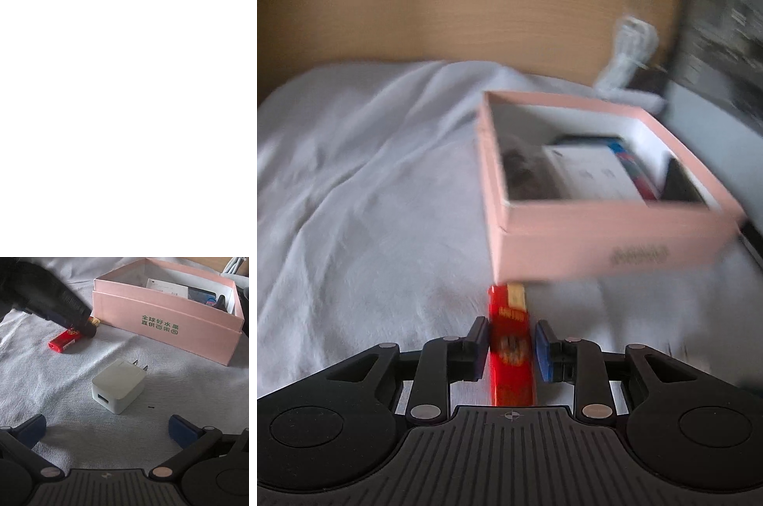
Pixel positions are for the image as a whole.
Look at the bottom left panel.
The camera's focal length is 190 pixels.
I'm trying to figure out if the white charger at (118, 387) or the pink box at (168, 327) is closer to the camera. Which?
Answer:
the white charger
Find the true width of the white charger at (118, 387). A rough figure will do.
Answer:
0.05 meters
